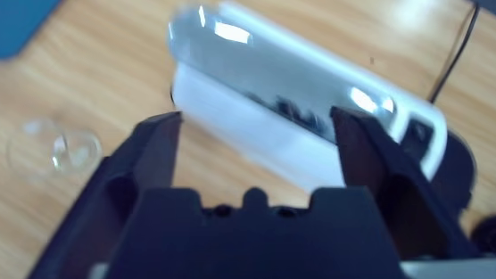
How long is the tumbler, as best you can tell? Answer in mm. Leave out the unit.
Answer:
139
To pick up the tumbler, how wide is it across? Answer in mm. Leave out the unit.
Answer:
83
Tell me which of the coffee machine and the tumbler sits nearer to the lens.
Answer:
coffee machine
